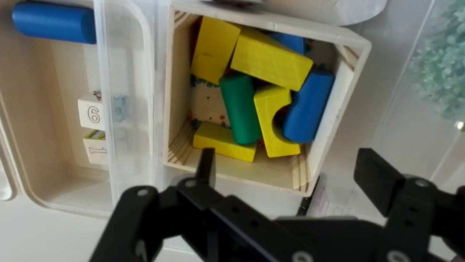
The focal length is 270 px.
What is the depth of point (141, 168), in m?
0.32
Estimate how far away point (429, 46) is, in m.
0.17
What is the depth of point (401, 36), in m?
0.22
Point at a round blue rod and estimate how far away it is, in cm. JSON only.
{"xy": [55, 22], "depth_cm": 22.4}
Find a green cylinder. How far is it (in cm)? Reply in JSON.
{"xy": [240, 109], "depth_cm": 23.0}
